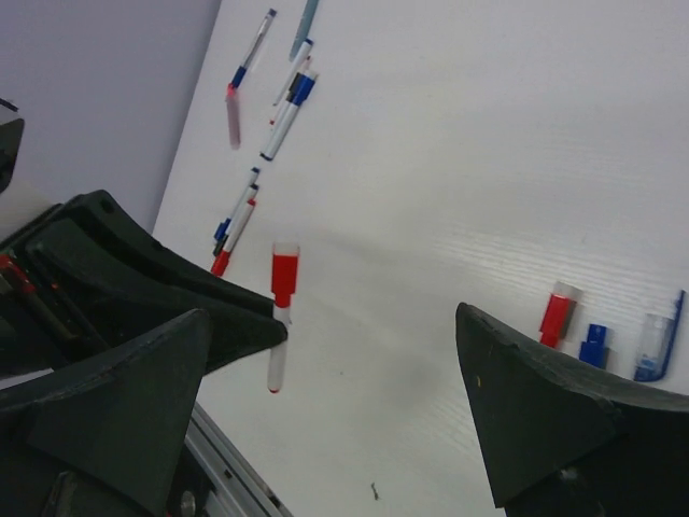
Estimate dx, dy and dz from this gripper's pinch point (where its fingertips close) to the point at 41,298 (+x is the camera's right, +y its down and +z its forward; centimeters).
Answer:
(-13.1, -0.2, 3.9)

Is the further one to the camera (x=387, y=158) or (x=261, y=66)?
(x=261, y=66)

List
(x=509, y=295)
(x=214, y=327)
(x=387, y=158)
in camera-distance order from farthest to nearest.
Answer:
(x=387, y=158) > (x=509, y=295) > (x=214, y=327)

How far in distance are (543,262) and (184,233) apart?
0.512 meters

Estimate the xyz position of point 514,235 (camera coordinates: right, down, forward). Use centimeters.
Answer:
(10.7, -1.7, 27.0)

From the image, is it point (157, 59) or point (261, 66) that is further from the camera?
point (157, 59)

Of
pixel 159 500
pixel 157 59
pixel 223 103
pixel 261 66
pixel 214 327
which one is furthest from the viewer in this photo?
pixel 157 59

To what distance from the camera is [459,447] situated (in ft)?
0.877

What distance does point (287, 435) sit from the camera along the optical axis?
381mm

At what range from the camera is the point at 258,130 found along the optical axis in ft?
1.736

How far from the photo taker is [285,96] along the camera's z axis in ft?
1.617

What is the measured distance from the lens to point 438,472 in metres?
0.273

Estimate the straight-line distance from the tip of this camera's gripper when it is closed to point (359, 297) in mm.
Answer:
206

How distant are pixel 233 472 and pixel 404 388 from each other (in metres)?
0.234

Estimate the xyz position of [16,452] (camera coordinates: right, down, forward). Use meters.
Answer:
(-0.049, 0.028, 0.062)

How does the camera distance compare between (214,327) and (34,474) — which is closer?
(34,474)

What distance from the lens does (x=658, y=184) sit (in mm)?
220

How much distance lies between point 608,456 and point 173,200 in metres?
0.701

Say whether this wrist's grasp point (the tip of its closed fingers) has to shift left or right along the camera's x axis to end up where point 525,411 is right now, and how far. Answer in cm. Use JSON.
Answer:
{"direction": "right", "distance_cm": 4.3}

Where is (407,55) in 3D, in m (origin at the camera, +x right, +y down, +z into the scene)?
(0.054, -0.181, 0.372)

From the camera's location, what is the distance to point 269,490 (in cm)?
38.4

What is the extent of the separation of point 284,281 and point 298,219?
22.8 cm

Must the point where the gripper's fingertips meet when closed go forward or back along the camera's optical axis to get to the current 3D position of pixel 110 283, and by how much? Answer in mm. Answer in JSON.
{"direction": "forward", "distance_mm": 45}

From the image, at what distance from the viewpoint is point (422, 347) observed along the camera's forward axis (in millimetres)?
301

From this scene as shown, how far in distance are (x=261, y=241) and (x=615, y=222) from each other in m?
0.346

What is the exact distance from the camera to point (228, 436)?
1.461 feet

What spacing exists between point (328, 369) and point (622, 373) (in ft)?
0.715
